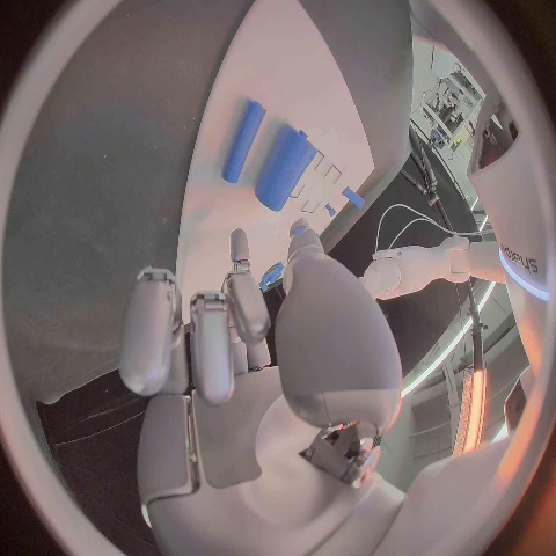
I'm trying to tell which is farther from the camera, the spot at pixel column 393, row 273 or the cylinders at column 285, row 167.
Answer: The spot at pixel column 393, row 273 is further away.
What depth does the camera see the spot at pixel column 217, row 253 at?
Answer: I'd estimate 7.7 inches.
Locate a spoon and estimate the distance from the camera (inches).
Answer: This image doesn't seem to have a spoon in it.
